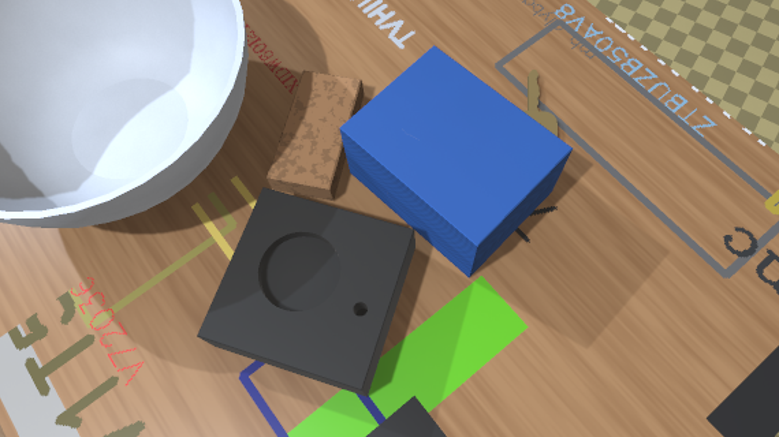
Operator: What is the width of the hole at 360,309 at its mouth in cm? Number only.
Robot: 0.6
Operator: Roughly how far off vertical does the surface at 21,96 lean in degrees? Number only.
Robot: 41
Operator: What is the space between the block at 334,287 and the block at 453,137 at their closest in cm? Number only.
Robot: 0.6
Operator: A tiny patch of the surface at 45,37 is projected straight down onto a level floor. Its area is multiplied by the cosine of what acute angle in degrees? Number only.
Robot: 53
